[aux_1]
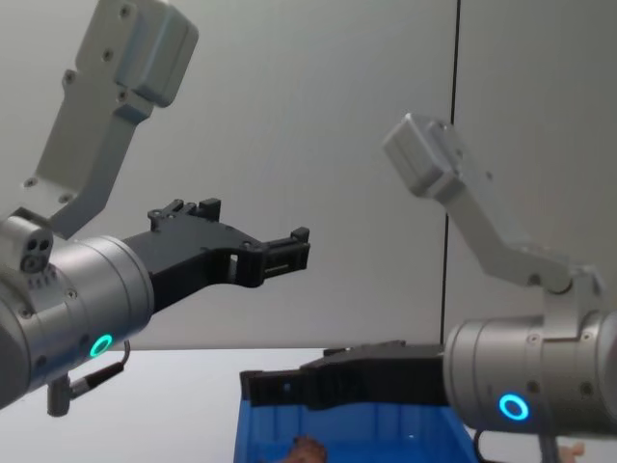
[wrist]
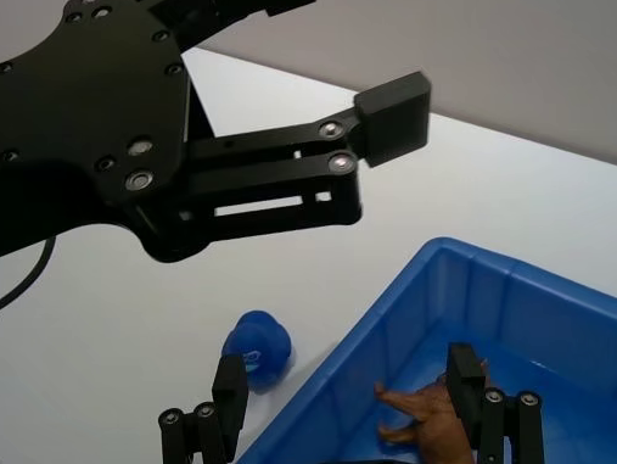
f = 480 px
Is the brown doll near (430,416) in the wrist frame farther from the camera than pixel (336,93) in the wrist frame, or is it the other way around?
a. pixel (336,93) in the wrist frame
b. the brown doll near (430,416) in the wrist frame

a. pixel (336,93) in the wrist frame

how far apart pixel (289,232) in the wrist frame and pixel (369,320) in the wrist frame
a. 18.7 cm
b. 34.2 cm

a. 18.7 cm

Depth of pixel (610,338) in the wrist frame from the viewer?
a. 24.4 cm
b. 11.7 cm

a. 24.4 cm

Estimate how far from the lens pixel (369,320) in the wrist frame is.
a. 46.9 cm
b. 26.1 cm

b. 26.1 cm

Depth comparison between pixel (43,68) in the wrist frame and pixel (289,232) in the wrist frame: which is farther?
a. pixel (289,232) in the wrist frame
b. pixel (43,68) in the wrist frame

a. pixel (289,232) in the wrist frame

